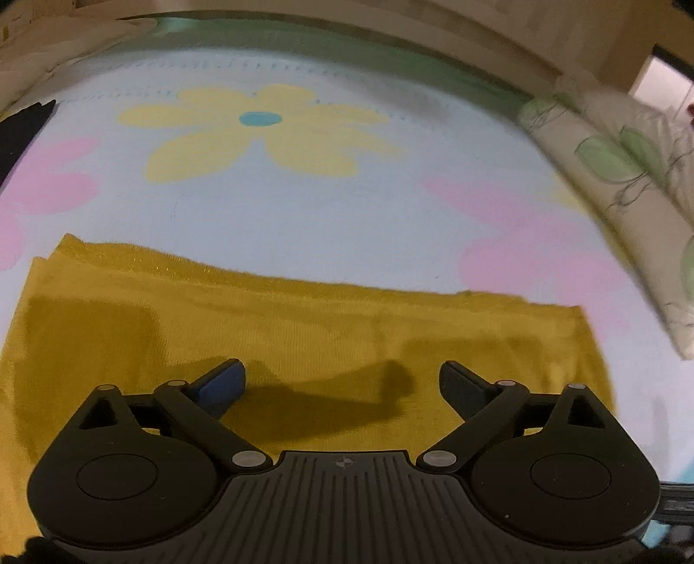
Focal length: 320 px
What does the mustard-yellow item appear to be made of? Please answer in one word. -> Fabric
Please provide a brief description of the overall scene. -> A mustard-yellow piece of fabric lies on a pale surface decorated with large pastel flowers, which appears to be a bed. A cushion-like item with a leaf pattern is visible at the right, and a dark item is partly visible at the left edge. The black gripper extends into the view from the bottom.
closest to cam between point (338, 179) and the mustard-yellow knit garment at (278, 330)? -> the mustard-yellow knit garment at (278, 330)
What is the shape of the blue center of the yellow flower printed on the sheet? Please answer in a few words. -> A flattened oval.
